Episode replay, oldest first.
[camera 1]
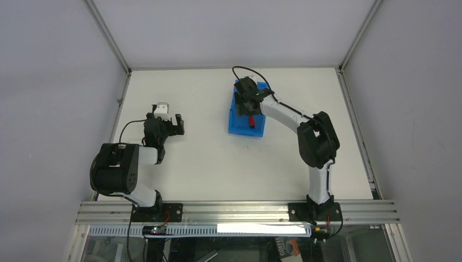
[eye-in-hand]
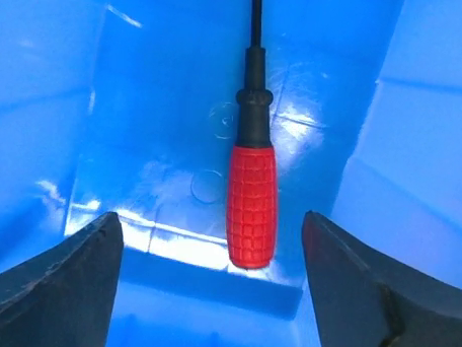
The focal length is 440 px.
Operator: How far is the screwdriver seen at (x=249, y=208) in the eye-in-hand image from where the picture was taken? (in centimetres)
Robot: About 18.9 centimeters
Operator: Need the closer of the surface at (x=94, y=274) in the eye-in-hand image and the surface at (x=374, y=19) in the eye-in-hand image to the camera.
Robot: The surface at (x=94, y=274) in the eye-in-hand image
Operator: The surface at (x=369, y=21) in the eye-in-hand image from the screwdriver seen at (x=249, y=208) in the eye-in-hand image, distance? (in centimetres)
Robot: About 9.8 centimeters
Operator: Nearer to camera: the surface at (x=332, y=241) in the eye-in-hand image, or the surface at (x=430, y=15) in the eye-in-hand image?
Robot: The surface at (x=332, y=241) in the eye-in-hand image
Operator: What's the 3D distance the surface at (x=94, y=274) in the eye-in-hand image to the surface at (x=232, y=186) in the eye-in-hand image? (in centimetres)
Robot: About 8.9 centimeters
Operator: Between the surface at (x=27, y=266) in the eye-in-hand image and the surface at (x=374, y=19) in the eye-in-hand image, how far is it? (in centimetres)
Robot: About 17.2 centimeters
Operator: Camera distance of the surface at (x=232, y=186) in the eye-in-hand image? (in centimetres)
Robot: About 19.2 centimeters
